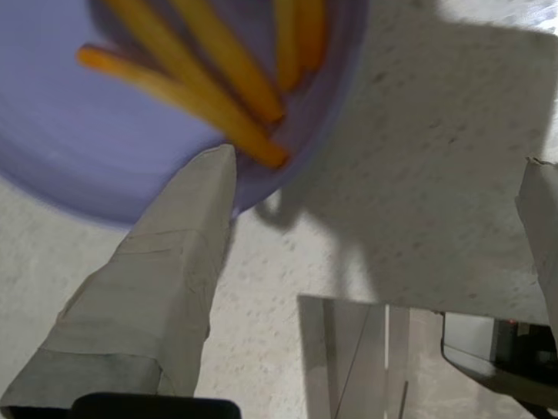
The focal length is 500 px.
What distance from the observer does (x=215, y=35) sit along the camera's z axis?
0.18 metres

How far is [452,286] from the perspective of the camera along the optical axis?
20.3 cm

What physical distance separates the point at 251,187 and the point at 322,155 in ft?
0.10

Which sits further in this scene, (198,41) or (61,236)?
(61,236)

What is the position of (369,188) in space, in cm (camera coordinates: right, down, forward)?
(3.6, -0.9, 19.5)

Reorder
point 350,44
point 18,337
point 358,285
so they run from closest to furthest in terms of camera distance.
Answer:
point 350,44, point 358,285, point 18,337

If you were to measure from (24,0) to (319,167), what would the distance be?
13.8cm

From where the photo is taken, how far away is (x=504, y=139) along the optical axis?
0.17m

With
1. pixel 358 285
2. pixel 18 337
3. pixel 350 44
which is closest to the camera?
pixel 350 44

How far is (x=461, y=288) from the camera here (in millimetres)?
202

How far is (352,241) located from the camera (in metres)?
0.21

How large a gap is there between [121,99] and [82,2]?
4.0cm

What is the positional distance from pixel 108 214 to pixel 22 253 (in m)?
0.09

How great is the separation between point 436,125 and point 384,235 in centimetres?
5.2

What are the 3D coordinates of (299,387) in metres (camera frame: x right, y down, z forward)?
(0.011, 0.091, 0.257)

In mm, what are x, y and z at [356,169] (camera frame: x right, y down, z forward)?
(31, -16, 194)

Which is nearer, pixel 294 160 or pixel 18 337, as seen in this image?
pixel 294 160

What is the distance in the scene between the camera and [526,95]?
0.521 ft

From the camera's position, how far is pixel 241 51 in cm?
18.6

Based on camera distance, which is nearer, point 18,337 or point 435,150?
point 435,150

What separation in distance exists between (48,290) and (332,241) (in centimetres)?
17.0

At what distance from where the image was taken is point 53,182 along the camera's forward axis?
226 mm

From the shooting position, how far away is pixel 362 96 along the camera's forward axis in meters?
0.18
